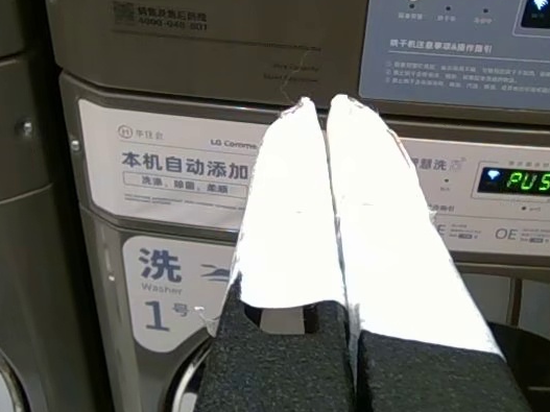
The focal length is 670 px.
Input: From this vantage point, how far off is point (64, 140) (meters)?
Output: 0.592 meters
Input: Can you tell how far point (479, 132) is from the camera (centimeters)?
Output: 47.2 centimeters
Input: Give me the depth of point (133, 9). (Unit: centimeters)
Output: 43.8 centimeters
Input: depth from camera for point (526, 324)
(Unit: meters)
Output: 0.615 meters
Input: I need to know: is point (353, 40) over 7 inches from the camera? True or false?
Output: true
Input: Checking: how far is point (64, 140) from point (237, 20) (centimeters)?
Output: 23.4 centimeters
